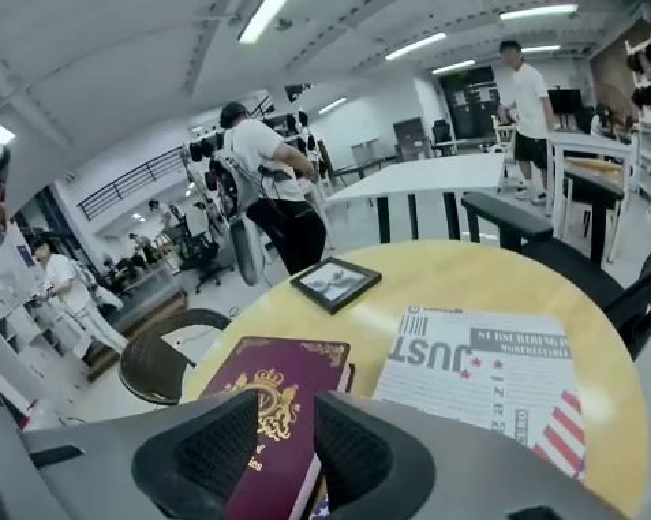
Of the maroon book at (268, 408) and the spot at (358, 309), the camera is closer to the maroon book at (268, 408).
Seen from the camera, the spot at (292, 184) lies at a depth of 124.7 centimeters.
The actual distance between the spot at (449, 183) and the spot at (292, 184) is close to 88.4 centimeters.
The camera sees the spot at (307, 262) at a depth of 152.9 centimeters.
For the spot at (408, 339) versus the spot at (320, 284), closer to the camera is the spot at (408, 339).
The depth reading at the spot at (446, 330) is 18.9 centimeters.
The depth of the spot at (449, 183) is 63.2 centimeters.
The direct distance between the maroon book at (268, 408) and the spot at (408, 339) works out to 15.2 centimeters.
